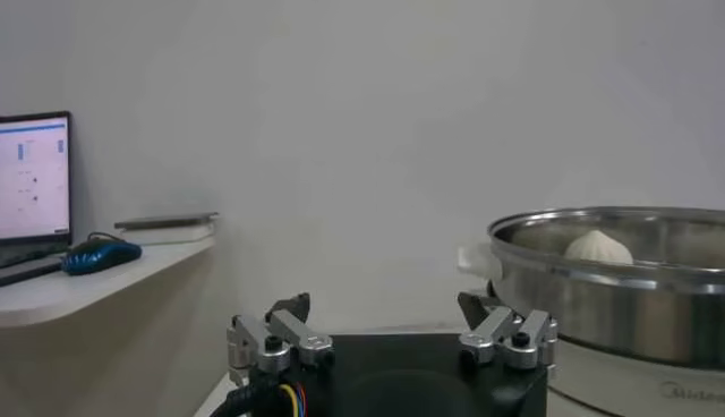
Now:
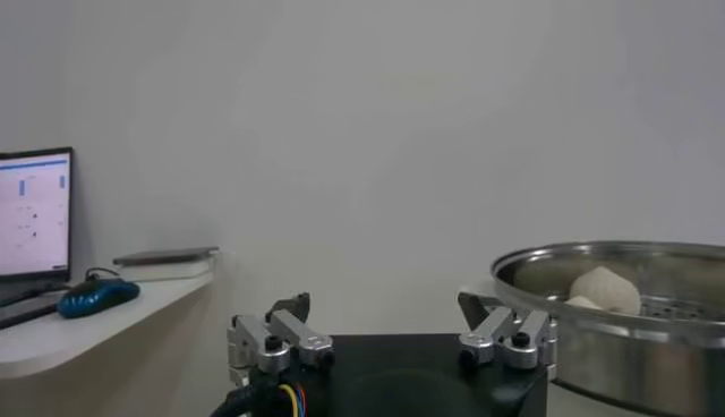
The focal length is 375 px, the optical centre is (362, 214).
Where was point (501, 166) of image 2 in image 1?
[501, 133]
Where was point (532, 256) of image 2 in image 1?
[529, 221]
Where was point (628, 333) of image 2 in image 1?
[619, 282]
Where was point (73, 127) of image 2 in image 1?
[69, 90]
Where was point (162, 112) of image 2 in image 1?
[160, 76]
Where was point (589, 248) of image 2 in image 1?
[585, 213]
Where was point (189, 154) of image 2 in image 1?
[188, 119]
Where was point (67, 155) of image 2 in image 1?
[65, 119]
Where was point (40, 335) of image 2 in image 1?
[46, 289]
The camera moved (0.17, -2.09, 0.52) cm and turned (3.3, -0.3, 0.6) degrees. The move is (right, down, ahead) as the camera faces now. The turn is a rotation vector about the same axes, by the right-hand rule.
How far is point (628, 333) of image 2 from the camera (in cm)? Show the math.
Match in image 1: (619, 282)
Lens distortion: small
With the camera's turn undone = (619, 282) rotated by (-3.3, 0.3, -0.6) degrees = (626, 302)
Shift in y = 302 − 333 = -31 px
Pixels from centre = 302 − 214 = 88 px
Depth = (focal length × move down − pixels from centre × move ahead) / shift = (375 × (-2.09) − 88 × 0.52) / (-31) = (-783.75 − 45.76) / (-31) = -829.51 / (-31) = 26.8 cm
